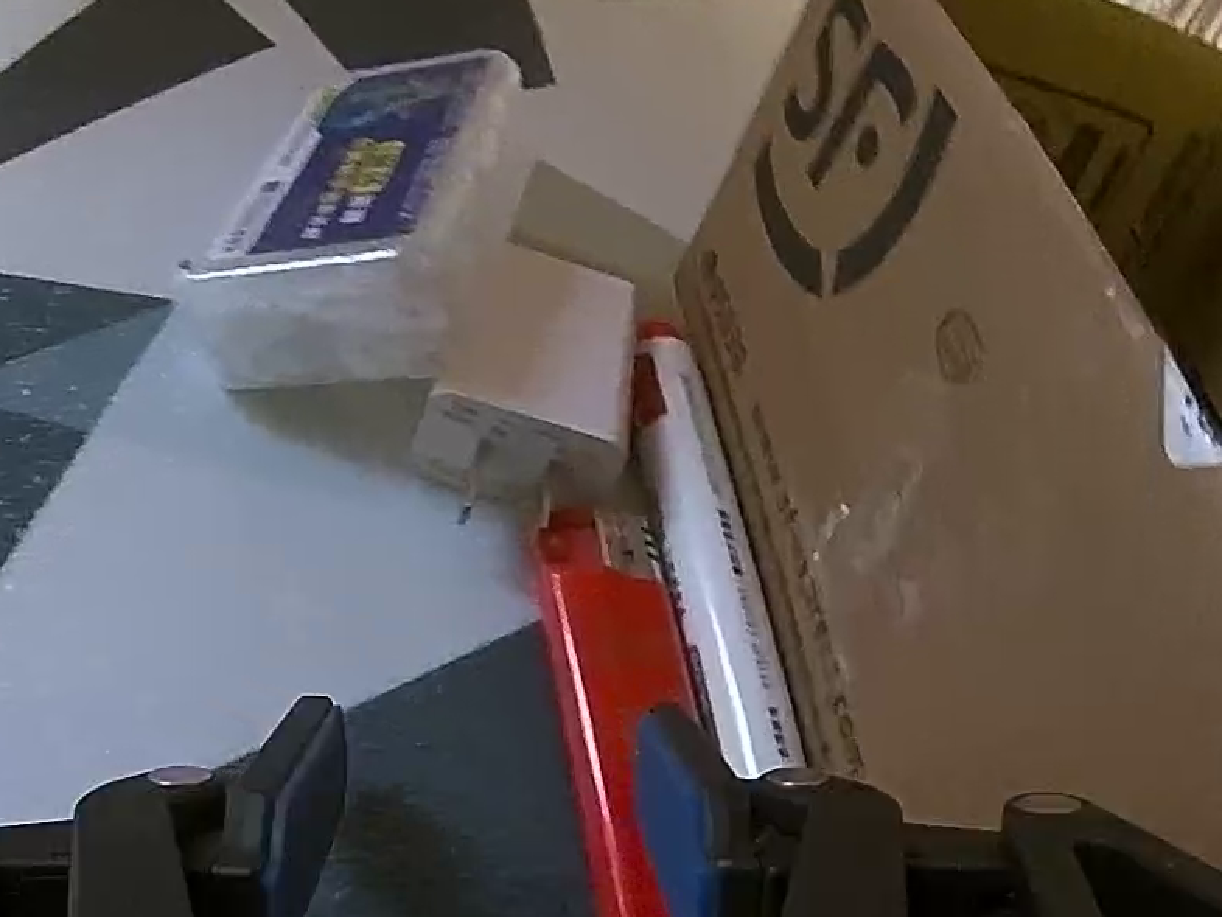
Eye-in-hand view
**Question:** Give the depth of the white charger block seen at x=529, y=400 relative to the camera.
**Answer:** Roughly 19.6 cm.

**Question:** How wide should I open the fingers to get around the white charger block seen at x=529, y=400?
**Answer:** Roughly 3.4 cm.

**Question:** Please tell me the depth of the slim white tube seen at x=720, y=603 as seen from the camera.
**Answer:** Roughly 18.9 cm.

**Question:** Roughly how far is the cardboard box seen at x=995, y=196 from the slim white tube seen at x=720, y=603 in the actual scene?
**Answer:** Roughly 8.2 cm.

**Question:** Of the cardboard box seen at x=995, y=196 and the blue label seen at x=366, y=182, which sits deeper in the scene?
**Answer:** The blue label.

